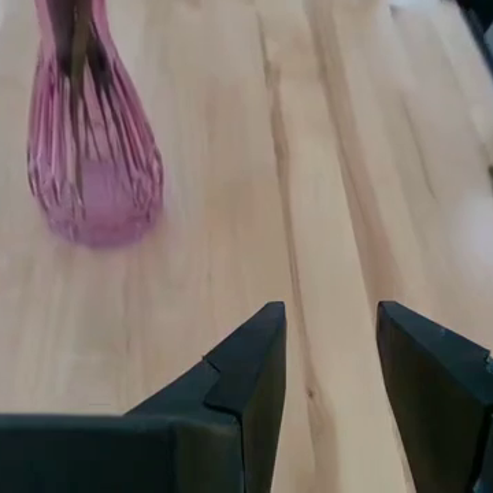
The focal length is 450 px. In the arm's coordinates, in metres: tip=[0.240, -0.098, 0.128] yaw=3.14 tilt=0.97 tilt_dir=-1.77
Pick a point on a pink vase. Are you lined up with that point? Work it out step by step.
Pink vase: at (93, 163)
Where the gripper would land, going straight down: (233, 439)
Offset right in the image: about -0.085 m
Offset up in the image: about 0.105 m
Image right, in the arm's axes = (cos(yaw), sin(yaw)) = (cos(3.14), sin(3.14)) = (-1.000, 0.002)
Image up, in the arm's axes = (-sin(yaw), cos(yaw)) = (-0.002, -1.000)
Move = offset right * image right + offset up * image up = -0.085 * (-1.000, 0.002) + 0.105 * (-0.002, -1.000) = (0.085, -0.105) m
New position = tip + move = (0.240, -0.098) + (0.085, -0.105) = (0.325, -0.203) m
Distance to move = sqrt(0.085^2 + (-0.105)^2) = 0.135 m
Lined up (within 0.02 m)? 0.135 >= 0.02, so no
